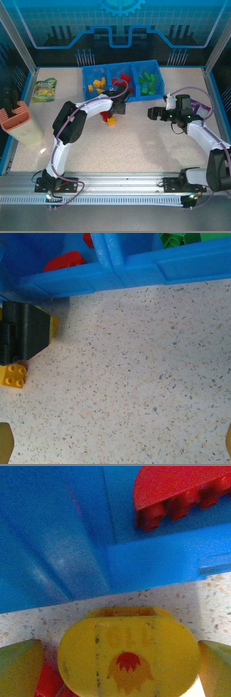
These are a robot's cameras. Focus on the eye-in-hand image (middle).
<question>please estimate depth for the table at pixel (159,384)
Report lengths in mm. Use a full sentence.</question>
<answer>The table at pixel (159,384) appears at a camera distance of 210 millimetres.</answer>
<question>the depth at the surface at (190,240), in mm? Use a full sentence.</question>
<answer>The camera sees the surface at (190,240) at a depth of 215 millimetres.</answer>
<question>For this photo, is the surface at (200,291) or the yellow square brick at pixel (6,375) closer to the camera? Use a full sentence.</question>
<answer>Of the surface at (200,291) and the yellow square brick at pixel (6,375), the shallower in depth is the surface at (200,291).</answer>
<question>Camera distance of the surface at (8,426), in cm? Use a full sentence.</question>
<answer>From the viewpoint of this photo, the surface at (8,426) is 9.2 centimetres away.</answer>
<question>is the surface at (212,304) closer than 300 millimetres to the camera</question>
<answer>Yep</answer>
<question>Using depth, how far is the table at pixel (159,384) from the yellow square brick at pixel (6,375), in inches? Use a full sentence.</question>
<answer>The Euclidean distance from the table at pixel (159,384) to the yellow square brick at pixel (6,375) measures 7.6 inches.</answer>
